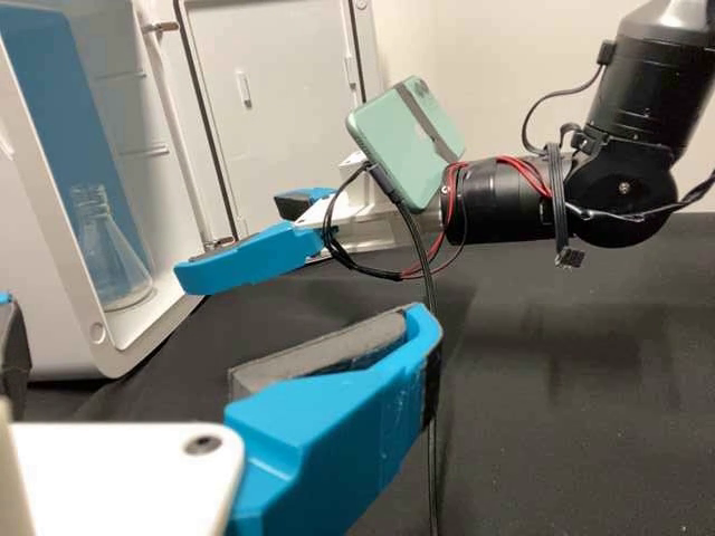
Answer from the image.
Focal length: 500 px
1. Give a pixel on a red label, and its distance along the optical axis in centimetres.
I don't see the red label anywhere in the frame.
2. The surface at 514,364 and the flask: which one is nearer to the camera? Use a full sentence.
In the comparison between the surface at 514,364 and the flask, the closer to the camera is the surface at 514,364.
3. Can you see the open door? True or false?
true
